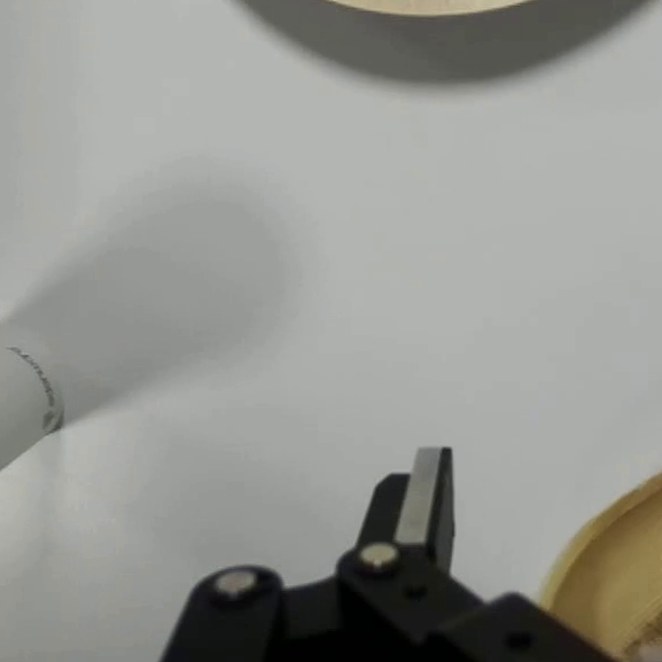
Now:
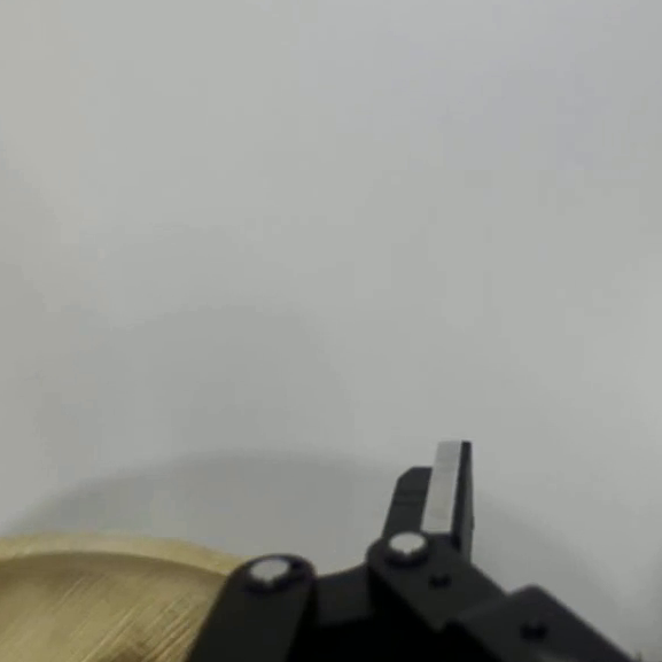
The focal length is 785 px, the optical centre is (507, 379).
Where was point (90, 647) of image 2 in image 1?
out of view
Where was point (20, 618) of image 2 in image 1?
out of view
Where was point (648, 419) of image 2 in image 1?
out of view
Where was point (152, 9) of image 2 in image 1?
out of view
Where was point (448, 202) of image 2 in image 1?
out of view
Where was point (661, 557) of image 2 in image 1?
out of view
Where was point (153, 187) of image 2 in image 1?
out of view
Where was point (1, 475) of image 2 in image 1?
out of view
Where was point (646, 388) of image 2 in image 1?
out of view
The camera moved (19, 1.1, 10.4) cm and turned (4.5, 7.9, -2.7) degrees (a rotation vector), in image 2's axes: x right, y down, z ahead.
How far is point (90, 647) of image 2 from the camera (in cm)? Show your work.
Match in image 1: out of view, so can't triangulate
Depth by eye ≈ 25.4 cm
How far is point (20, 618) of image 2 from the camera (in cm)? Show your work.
Match in image 1: out of view, so can't triangulate
Depth by eye ≈ 25.0 cm
